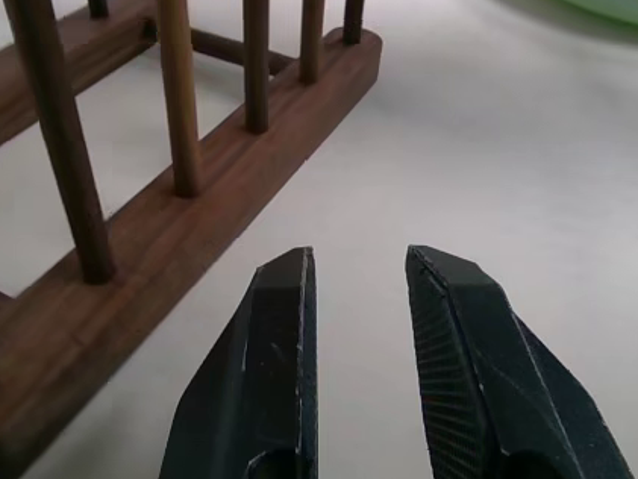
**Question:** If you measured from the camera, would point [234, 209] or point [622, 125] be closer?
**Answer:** point [234, 209]

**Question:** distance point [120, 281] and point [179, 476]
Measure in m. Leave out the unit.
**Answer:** 0.097

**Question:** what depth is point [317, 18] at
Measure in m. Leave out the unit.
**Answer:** 0.207

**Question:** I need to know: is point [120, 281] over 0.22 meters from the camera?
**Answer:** No.

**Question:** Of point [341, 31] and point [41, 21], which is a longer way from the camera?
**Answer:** point [341, 31]

